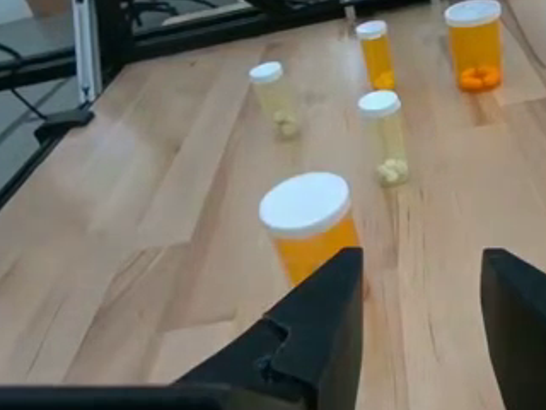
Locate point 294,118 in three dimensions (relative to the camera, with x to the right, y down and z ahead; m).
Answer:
(0.019, -0.073, 0.470)

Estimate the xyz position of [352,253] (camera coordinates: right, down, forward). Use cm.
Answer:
(1.5, 0.9, 10.3)

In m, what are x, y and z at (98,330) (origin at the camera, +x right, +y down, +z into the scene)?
(-0.098, 0.071, 0.348)

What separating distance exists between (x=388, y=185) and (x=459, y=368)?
0.513 ft

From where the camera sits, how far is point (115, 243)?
420 millimetres

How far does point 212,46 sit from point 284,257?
1.695 feet

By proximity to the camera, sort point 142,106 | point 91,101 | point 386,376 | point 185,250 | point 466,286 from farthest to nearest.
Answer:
point 91,101
point 142,106
point 185,250
point 466,286
point 386,376

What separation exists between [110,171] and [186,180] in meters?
0.089

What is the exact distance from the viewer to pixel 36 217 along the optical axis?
19.14 inches

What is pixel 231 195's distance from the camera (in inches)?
16.69

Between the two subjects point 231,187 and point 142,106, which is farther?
point 142,106

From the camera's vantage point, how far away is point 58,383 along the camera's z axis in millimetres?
323

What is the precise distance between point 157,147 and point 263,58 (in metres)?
0.188

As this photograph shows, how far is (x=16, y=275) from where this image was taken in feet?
1.389

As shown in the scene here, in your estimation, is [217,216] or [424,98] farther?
[424,98]

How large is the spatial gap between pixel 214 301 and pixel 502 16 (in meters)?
0.440

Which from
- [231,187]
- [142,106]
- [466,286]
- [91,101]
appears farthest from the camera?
[91,101]

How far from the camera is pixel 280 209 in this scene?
270mm

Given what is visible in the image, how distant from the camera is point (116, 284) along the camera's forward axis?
37.9 cm

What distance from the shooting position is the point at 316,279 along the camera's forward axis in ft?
0.296

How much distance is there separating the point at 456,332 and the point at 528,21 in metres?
0.403

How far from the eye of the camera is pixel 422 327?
0.269 metres

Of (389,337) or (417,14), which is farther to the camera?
(417,14)
